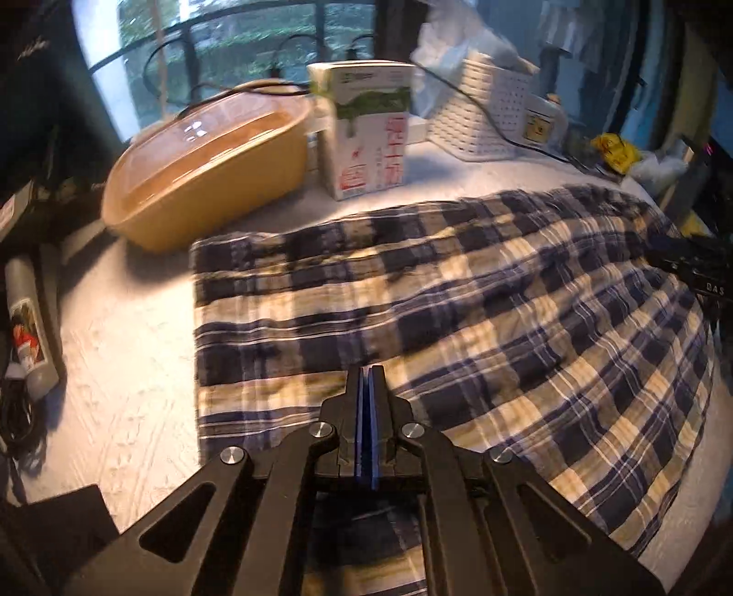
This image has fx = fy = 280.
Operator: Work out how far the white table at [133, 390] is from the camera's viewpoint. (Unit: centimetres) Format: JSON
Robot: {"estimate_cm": 11.4}
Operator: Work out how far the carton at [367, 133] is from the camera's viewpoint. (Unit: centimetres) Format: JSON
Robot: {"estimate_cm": 17.7}
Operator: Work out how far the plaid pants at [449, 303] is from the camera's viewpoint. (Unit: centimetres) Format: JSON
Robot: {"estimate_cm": 13.3}
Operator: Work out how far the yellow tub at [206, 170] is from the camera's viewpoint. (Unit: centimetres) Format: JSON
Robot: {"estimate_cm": 13.3}
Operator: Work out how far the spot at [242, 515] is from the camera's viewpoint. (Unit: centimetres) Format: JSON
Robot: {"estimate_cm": 5.1}
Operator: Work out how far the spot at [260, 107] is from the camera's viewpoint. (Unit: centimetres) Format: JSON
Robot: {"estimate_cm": 15.2}
